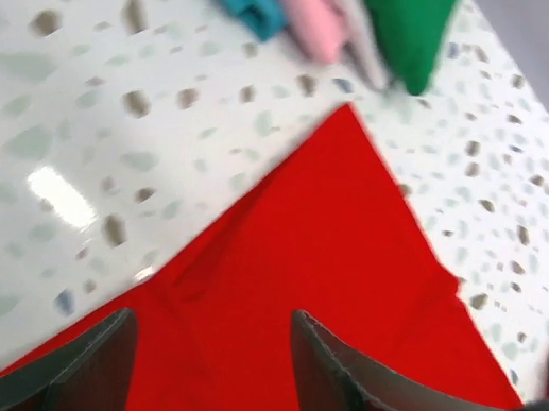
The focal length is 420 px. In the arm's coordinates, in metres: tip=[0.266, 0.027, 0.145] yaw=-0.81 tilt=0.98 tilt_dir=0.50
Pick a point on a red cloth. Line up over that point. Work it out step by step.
Red cloth: pixel (324, 240)
Where the gripper would land: (145, 303)
Gap right in the image: about 0.142 m
Gap up in the image: about 0.049 m
Image right, in the arm's axes = (cos(yaw), sin(yaw)) = (cos(-0.81), sin(-0.81)) = (0.689, -0.724)
Image up, in the arm's axes = (-sin(yaw), cos(yaw)) = (0.724, 0.689)
Move = gap right * image right + gap up * image up = 0.142 * (0.689, -0.724) + 0.049 * (0.724, 0.689) = (0.133, -0.069) m
Target = tip + move = (0.266, 0.027) + (0.133, -0.069) = (0.399, -0.042) m
Length of the move = sqrt(0.133^2 + (-0.069)^2) = 0.150 m
Lined up to begin with (within 0.02 m)? 0.150 >= 0.02, so no
